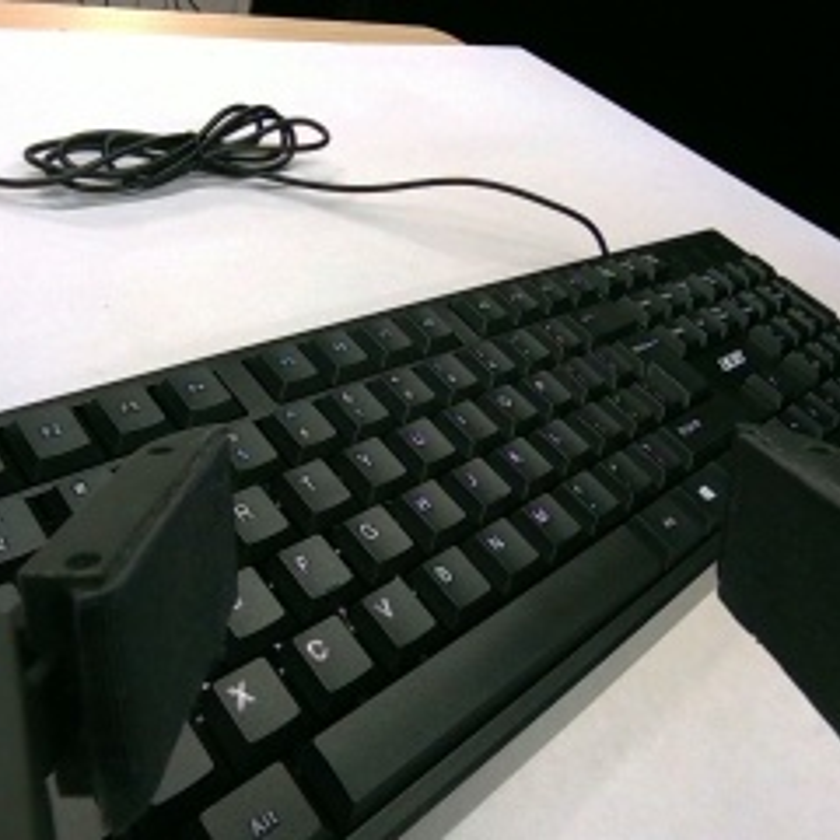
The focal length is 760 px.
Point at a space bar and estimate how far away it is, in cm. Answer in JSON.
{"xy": [390, 740], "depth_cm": 14.9}
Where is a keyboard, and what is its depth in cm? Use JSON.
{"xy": [477, 435], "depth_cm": 21.8}
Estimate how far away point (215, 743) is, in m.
0.14
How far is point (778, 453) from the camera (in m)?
0.09
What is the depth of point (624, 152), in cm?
54.2
